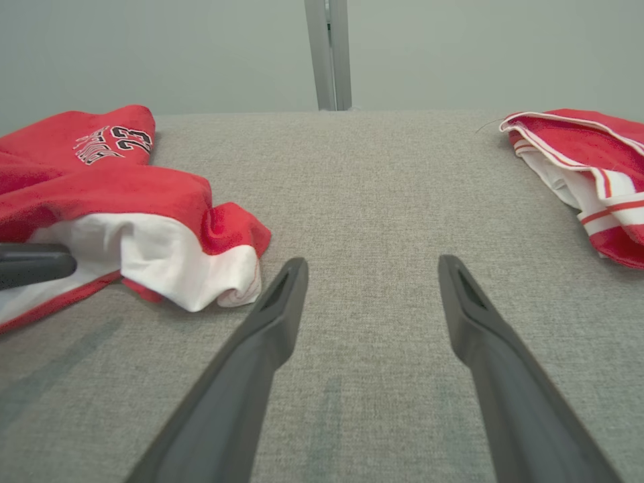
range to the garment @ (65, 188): 16.9cm
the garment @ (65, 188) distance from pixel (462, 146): 27.2cm
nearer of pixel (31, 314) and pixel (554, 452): pixel (554, 452)
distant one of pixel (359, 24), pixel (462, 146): pixel (359, 24)
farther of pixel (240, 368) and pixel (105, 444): pixel (105, 444)
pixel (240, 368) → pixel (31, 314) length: 16.6cm
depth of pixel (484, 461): 11.6cm
